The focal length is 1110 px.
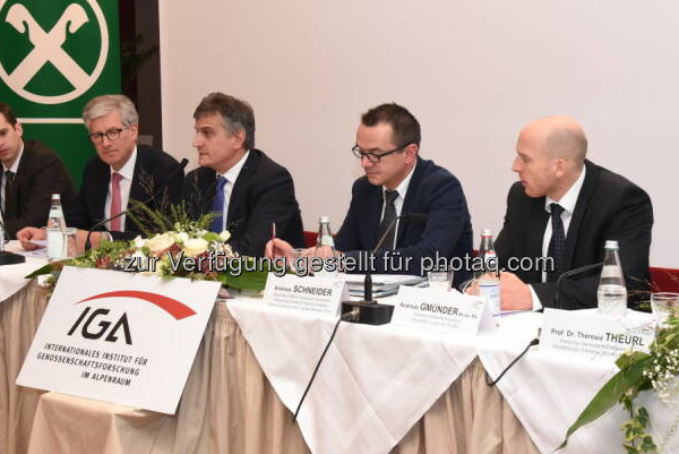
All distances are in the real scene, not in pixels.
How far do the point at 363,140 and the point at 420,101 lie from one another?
55.7 inches

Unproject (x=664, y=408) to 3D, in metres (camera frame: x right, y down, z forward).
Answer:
(0.60, 0.34, 2.08)

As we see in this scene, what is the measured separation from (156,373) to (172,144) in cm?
344

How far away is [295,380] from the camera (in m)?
2.77

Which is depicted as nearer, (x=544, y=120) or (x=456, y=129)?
(x=544, y=120)

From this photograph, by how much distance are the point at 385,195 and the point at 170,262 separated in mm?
942

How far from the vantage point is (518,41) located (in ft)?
15.0

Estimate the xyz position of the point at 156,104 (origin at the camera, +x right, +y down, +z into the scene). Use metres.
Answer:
(-1.40, -0.93, 8.46)

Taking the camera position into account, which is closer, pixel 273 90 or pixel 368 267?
pixel 368 267

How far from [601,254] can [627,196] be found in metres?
0.18

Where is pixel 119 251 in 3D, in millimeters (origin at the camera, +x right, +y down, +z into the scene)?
(-641, 72, 3246)

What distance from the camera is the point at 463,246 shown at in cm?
377

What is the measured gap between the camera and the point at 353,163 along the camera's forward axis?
531 cm

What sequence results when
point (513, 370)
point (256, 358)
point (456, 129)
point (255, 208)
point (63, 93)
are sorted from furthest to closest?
point (63, 93) → point (456, 129) → point (255, 208) → point (256, 358) → point (513, 370)

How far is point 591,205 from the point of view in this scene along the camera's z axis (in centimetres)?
313

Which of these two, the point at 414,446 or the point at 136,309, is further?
the point at 136,309

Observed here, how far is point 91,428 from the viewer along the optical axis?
3.00 metres

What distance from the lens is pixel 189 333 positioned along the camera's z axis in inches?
116

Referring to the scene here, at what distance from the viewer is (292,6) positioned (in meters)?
5.49

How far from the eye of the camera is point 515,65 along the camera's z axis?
15.1 feet

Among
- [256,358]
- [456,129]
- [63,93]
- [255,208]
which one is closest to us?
[256,358]

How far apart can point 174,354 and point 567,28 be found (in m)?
2.29

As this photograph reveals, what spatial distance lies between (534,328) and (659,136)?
6.49 feet
